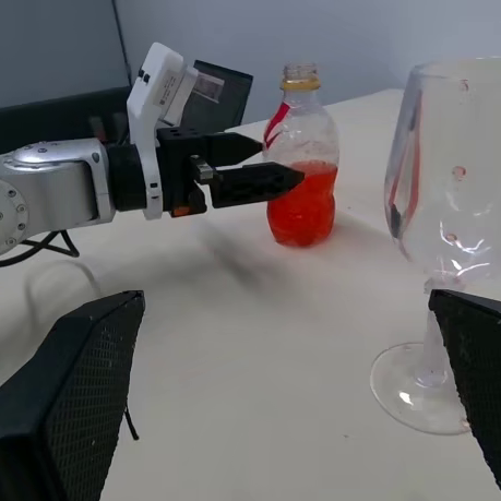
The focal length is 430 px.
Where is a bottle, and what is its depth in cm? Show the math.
Pixel: (300, 136)
Opposite edges: (301, 63), (301, 246)
Span in the image = 246 - 63 = 183 px
Physical span ≈ 15.5 cm
Depth = focal length * physical span / span in the image = 430 * 15.5 / 183 = 36.4 cm
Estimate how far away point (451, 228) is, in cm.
17.5
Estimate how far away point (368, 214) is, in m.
0.46
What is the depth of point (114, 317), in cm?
8.3
